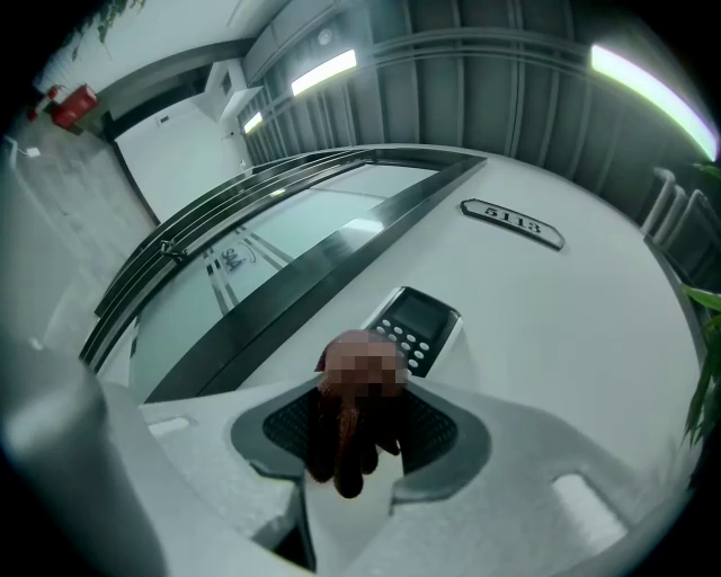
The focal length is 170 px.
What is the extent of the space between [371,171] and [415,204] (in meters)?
0.818

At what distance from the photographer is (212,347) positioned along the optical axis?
166 millimetres

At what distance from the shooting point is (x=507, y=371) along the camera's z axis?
0.136 metres

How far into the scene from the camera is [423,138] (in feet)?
4.954

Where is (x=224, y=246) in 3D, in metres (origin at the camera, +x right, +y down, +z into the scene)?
(-0.554, -0.171, 0.570)

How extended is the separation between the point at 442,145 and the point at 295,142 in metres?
2.807

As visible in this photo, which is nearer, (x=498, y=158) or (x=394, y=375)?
(x=394, y=375)

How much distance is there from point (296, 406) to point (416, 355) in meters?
0.102

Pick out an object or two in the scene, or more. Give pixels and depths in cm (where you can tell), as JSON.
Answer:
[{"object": "number plate", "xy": [513, 222], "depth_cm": 30.0}, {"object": "bunched cloth", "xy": [340, 443]}]

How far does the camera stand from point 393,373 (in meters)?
0.079

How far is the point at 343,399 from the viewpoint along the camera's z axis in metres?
0.076

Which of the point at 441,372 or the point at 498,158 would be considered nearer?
the point at 441,372

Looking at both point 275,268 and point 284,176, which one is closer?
point 275,268

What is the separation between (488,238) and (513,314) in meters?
0.175

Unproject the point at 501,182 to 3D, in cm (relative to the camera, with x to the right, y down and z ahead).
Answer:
(57.1, -43.6, 51.1)

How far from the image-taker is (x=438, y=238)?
11.67 inches

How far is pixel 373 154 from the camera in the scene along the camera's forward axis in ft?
3.667

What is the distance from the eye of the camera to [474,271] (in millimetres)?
232
